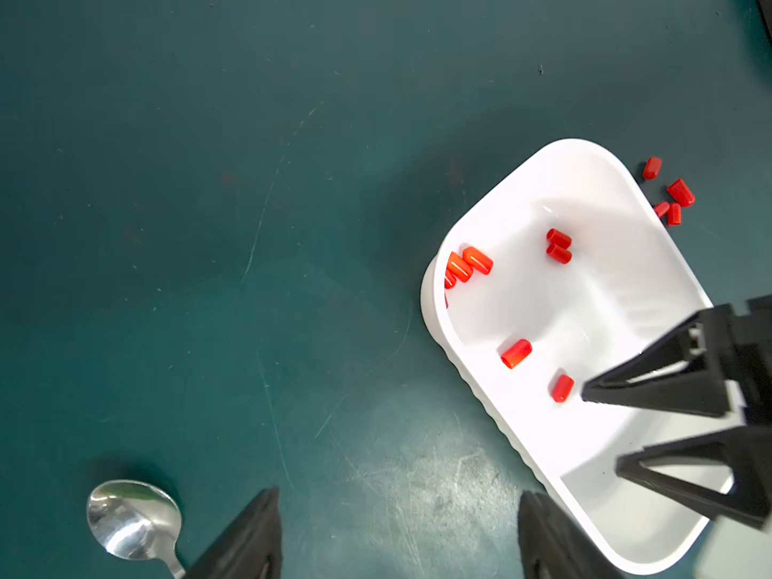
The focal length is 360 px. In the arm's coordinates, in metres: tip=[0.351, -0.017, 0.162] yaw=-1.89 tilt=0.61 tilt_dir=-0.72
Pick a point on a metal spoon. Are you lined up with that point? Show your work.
Metal spoon: at (134, 517)
Going straight down, the gripper lands at: (347, 414)
Error right in the image ≈ -0.118 m
Error up in the image ≈ -0.047 m
Image right, in the arm's axes = (cos(yaw), sin(yaw)) = (cos(-1.89), sin(-1.89)) = (-0.314, -0.949)
Image up, in the arm's axes = (-sin(yaw), cos(yaw)) = (0.949, -0.314)
Move = error right × image right + error up × image up = -0.118 × (-0.314, -0.949) + (-0.047) × (0.949, -0.314) = (-0.008, 0.127) m
Goal = tip + move = (0.351, -0.017) + (-0.008, 0.127) = (0.343, 0.110) m
Length of the move = √((-0.008)² + 0.127²) = 0.127 m
Lined up (within 0.02 m)? 0.127 ≥ 0.02, so no
